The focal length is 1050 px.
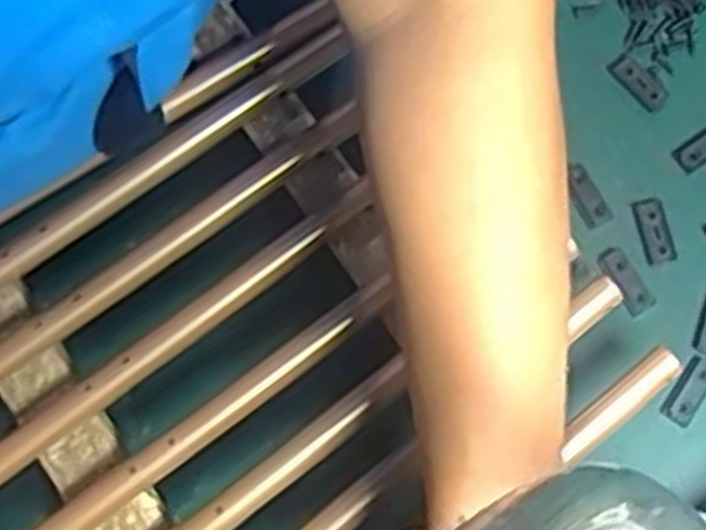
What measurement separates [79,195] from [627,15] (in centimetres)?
31.4

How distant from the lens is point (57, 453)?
0.529m

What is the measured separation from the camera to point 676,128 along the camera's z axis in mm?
566

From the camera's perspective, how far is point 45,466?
529 mm

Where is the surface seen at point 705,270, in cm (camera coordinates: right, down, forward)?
(18.9, 0.3, 54.2)

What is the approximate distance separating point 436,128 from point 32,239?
0.852 ft

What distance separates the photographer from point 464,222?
36.1cm

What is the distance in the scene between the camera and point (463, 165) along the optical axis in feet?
1.172

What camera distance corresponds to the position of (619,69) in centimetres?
58.0

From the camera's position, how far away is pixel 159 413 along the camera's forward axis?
23.06 inches

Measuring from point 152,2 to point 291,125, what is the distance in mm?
195

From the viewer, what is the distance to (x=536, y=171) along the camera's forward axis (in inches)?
14.55

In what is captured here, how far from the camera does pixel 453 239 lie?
364 mm

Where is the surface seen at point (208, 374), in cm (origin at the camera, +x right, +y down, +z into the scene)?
(-7.3, 5.7, 59.1)

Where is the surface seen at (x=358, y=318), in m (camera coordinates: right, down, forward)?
(0.005, 0.025, 0.525)
